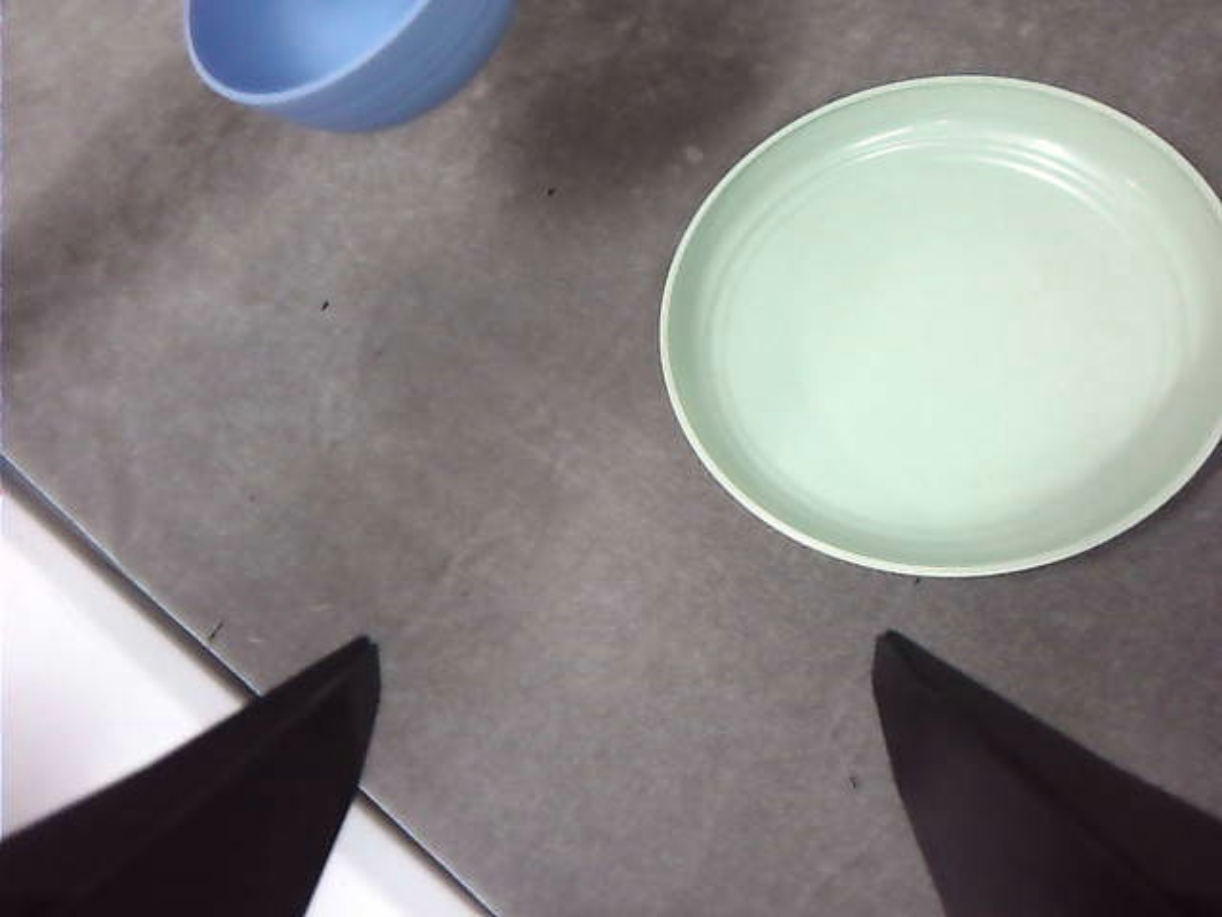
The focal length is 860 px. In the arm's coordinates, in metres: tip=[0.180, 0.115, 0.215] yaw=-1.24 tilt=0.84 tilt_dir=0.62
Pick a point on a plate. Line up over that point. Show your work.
Plate: at (944, 316)
Where the gripper would land: (795, 772)
Gap right in the picture ≈ 0.069 m
Gap up in the picture ≈ 0.164 m
Picture right, in the arm's axes = (cos(yaw), sin(yaw)) = (cos(-1.24), sin(-1.24)) = (0.325, -0.946)
Picture up, in the arm's axes = (-sin(yaw), cos(yaw)) = (0.946, 0.325)
Move = gap right × picture right + gap up × picture up = 0.069 × (0.325, -0.946) + 0.164 × (0.946, 0.325) = (0.178, -0.012) m
Target = tip + move = (0.180, 0.115) + (0.178, -0.012) = (0.358, 0.103) m
Length of the move = √(0.178² + (-0.012)²) = 0.178 m
Already lined up (within 0.02 m)? 0.178 ≥ 0.02, so no
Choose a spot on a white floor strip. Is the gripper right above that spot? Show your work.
White floor strip: at (113, 669)
Where the gripper would land: (795, 772)
Gap right in the picture ≈ -0.287 m
Gap up in the picture ≈ 0.044 m
Picture right, in the arm's axes = (cos(yaw), sin(yaw)) = (cos(-1.24), sin(-1.24)) = (0.325, -0.946)
Picture up, in the arm's axes = (-sin(yaw), cos(yaw)) = (0.946, 0.325)
Move = gap right × picture right + gap up × picture up = -0.287 × (0.325, -0.946) + 0.044 × (0.946, 0.325) = (-0.052, 0.286) m
Target = tip + move = (0.180, 0.115) + (-0.052, 0.286) = (0.128, 0.401) m
Length of the move = √((-0.052)² + 0.286²) = 0.291 m
Lined up (within 0.02 m)? 0.291 ≥ 0.02, so no
